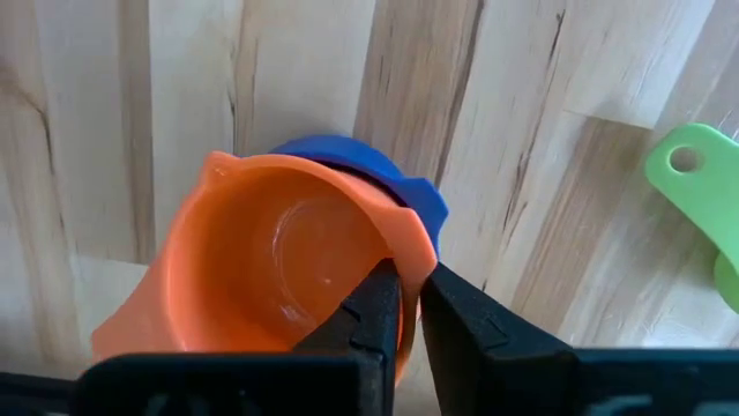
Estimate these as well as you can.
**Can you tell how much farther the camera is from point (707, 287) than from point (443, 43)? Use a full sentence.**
Subtracting the depth of point (443, 43) from that of point (707, 287) gives 46 millimetres.

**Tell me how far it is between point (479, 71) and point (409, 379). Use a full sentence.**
Going straight from point (479, 71) to point (409, 379) covers 177 millimetres.

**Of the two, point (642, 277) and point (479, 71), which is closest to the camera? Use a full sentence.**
Looking at point (642, 277) and point (479, 71), the camera sits closer to point (479, 71).

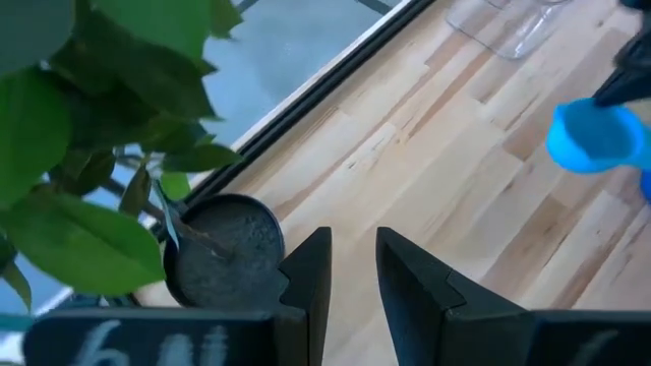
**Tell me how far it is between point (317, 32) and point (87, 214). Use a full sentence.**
Going straight from point (317, 32) to point (87, 214) covers 1821 millimetres.

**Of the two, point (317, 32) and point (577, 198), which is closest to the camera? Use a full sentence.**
Looking at point (317, 32) and point (577, 198), the camera sits closer to point (577, 198).

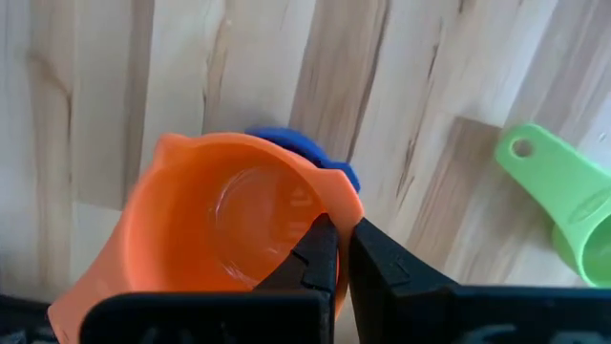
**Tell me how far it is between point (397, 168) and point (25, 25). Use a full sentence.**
Going straight from point (397, 168) to point (25, 25) covers 241 millimetres.

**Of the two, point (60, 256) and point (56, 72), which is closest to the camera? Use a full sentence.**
Looking at point (60, 256) and point (56, 72), the camera sits closer to point (56, 72).

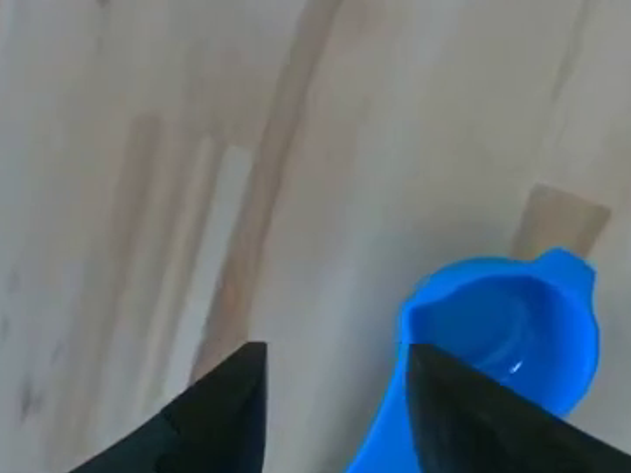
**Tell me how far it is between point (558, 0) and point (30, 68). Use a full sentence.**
Going straight from point (558, 0) to point (30, 68) covers 171 millimetres.

